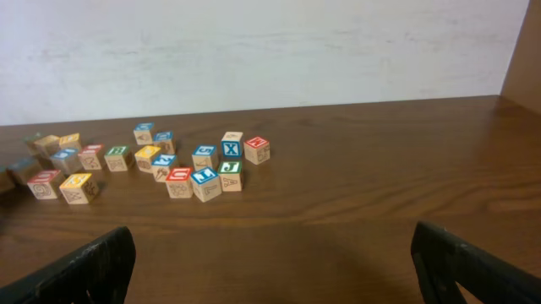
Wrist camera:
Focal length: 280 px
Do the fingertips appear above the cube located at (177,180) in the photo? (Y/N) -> N
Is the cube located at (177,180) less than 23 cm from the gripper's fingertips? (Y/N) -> N
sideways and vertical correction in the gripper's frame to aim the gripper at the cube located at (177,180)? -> 12.0 cm to the left, 11.3 cm down
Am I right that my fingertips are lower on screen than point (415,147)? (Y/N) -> Y
